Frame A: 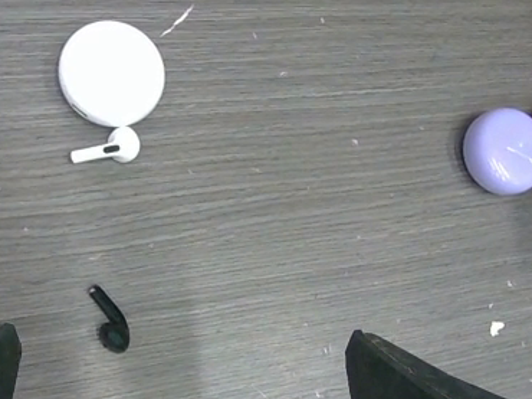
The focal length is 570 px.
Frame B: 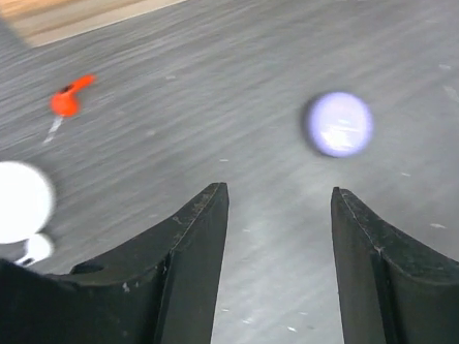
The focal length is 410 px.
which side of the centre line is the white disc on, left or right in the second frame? Left.
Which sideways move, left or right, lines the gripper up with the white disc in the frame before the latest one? Left.
